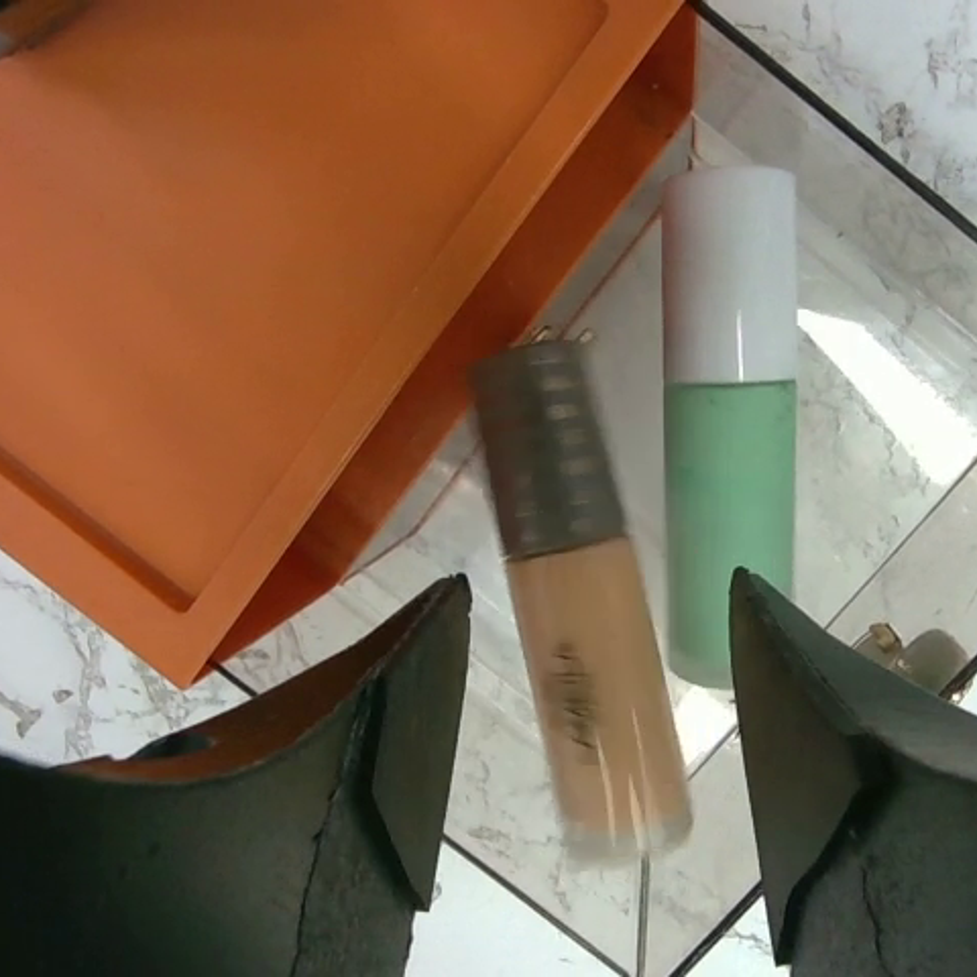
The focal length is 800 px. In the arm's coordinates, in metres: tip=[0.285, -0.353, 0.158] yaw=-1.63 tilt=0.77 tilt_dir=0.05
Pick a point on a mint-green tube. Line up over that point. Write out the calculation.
Mint-green tube: pixel (729, 432)
Spot straight below the gripper: (616, 554)
Error right in the image ≈ 0.025 m
Error up in the image ≈ 0.029 m
Image right, in the arm's axes = (cos(yaw), sin(yaw)) = (cos(-1.63), sin(-1.63)) = (-0.059, -0.998)
Image up, in the arm's axes = (-sin(yaw), cos(yaw)) = (0.998, -0.059)
Move = error right × image right + error up × image up = 0.025 × (-0.059, -0.998) + 0.029 × (0.998, -0.059) = (0.027, -0.027) m
Goal = tip + move = (0.285, -0.353) + (0.027, -0.027) = (0.312, -0.380) m
Distance to move = √(0.027² + (-0.027)²) = 0.038 m
Lined up to begin with (within 0.02 m)? 0.038 ≥ 0.02, so no
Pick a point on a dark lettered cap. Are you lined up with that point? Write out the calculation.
Dark lettered cap: pixel (544, 446)
Spot straight below the gripper: (616, 554)
Error right in the image ≈ -0.016 m
Error up in the image ≈ 0.025 m
Image right, in the arm's axes = (cos(yaw), sin(yaw)) = (cos(-1.63), sin(-1.63)) = (-0.059, -0.998)
Image up, in the arm's axes = (-sin(yaw), cos(yaw)) = (0.998, -0.059)
Move = error right × image right + error up × image up = -0.016 × (-0.059, -0.998) + 0.025 × (0.998, -0.059) = (0.026, 0.014) m
Goal = tip + move = (0.285, -0.353) + (0.026, 0.014) = (0.311, -0.339) m
Distance to move = √(0.026² + 0.014²) = 0.030 m
Lined up (within 0.02 m)? 0.030 ≥ 0.02, so no
